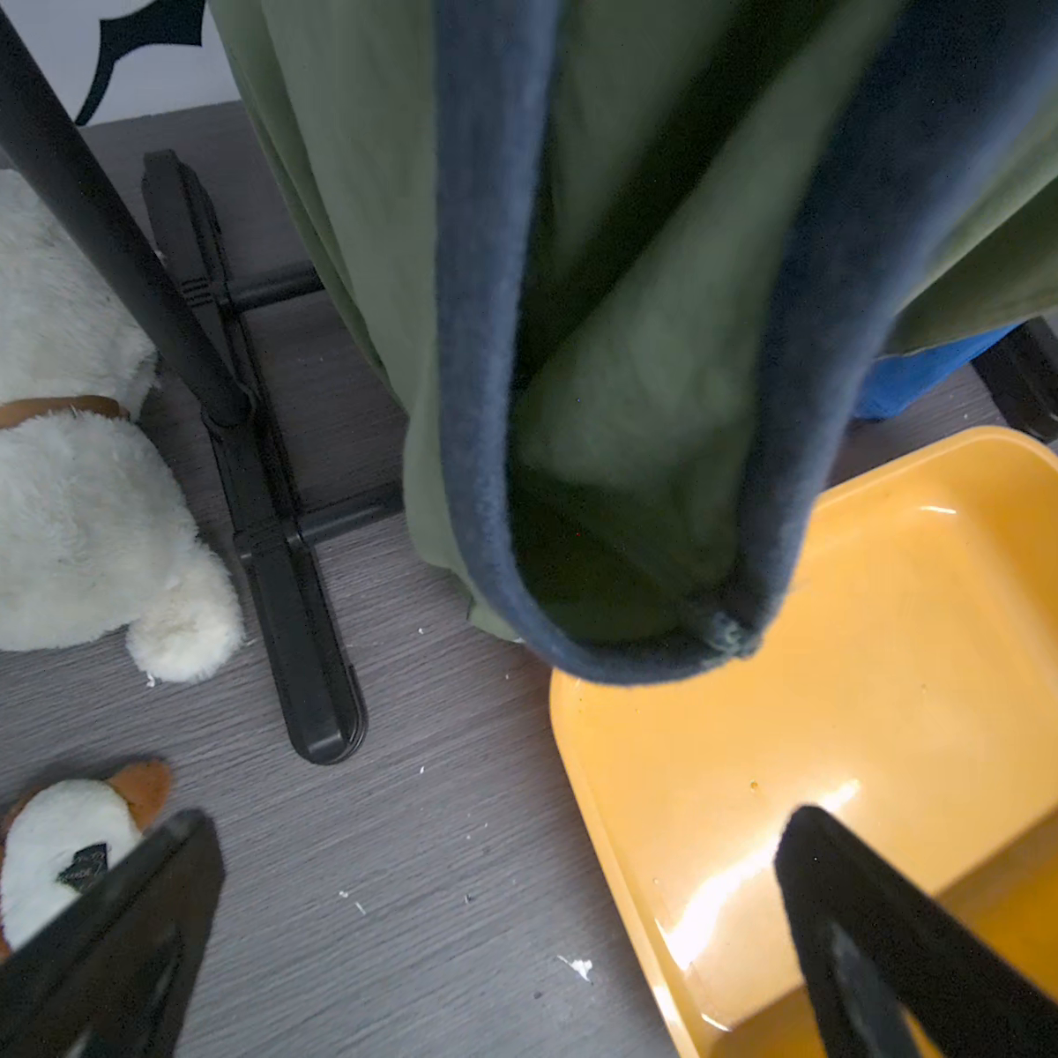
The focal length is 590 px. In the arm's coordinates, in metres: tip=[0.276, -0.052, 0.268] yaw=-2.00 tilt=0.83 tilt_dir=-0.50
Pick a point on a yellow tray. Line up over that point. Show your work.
Yellow tray: pixel (980, 692)
Spot straight below the gripper: (452, 774)
Gap right in the image ≈ 0.335 m
Gap up in the image ≈ 0.043 m
Image right, in the arm's axes = (cos(yaw), sin(yaw)) = (cos(-2.00), sin(-2.00)) = (-0.416, -0.909)
Image up, in the arm's axes = (-sin(yaw), cos(yaw)) = (0.909, -0.416)
Move = gap right * image right + gap up * image up = 0.335 * (-0.416, -0.909) + 0.043 * (0.909, -0.416) = (-0.100, -0.322) m
New position = tip + move = (0.276, -0.052) + (-0.100, -0.322) = (0.176, -0.374) m
Length of the move = sqrt((-0.100)^2 + (-0.322)^2) = 0.337 m
Lined up already (within 0.02 m)? 0.337 >= 0.02, so no
